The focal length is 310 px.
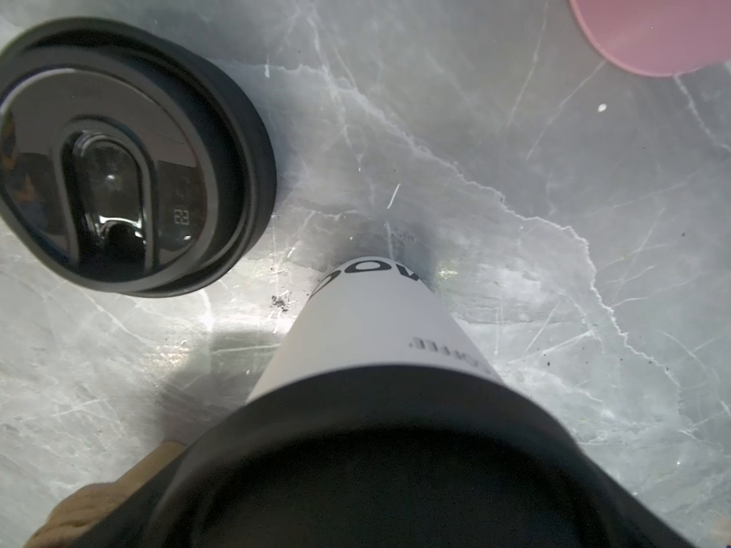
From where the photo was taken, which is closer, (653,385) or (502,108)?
(502,108)

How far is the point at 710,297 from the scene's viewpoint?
16.1cm

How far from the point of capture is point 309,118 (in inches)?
5.20

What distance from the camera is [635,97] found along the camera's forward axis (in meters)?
0.13

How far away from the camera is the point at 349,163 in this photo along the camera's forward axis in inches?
5.45

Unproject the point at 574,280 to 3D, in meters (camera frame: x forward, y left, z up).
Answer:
(0.157, -0.111, -0.003)

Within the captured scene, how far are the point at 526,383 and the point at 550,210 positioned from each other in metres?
0.10

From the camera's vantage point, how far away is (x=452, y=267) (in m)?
0.15

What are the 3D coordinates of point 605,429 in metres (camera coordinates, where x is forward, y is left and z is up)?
(0.190, -0.153, -0.093)

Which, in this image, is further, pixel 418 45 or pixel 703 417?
pixel 703 417

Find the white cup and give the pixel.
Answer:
(369, 323)

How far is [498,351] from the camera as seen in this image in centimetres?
17.1

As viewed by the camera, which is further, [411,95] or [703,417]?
[703,417]

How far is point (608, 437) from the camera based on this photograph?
19.2 centimetres

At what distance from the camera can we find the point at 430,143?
0.14m

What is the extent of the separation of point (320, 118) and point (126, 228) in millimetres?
82

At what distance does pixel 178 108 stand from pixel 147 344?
122 mm

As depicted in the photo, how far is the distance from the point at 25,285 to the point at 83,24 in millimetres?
124
